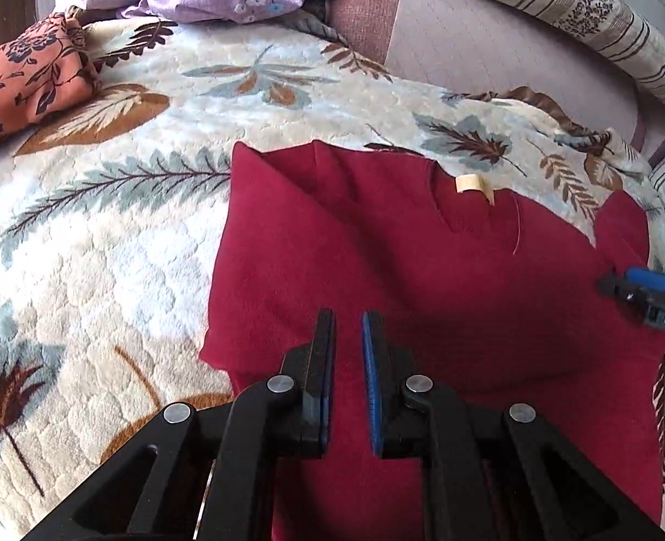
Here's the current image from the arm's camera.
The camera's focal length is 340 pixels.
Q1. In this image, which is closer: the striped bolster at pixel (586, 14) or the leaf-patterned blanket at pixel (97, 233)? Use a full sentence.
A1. Comparing how far the striped bolster at pixel (586, 14) and the leaf-patterned blanket at pixel (97, 233) are from the camera, the nearer is the leaf-patterned blanket.

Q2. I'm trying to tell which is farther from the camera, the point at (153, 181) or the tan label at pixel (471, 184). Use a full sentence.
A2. Given the point at (153, 181) and the tan label at pixel (471, 184), the farther one from the lens is the tan label at pixel (471, 184).

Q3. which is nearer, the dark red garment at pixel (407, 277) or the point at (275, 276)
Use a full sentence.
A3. Between the dark red garment at pixel (407, 277) and the point at (275, 276), the one closer to the camera is the point at (275, 276).

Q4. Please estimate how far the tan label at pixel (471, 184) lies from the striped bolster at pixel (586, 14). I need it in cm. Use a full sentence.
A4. As the crow flies, the tan label at pixel (471, 184) to the striped bolster at pixel (586, 14) is 40.1 cm.

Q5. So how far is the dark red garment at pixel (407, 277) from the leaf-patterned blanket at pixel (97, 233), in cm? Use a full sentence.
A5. As the crow flies, the dark red garment at pixel (407, 277) to the leaf-patterned blanket at pixel (97, 233) is 21.5 cm.

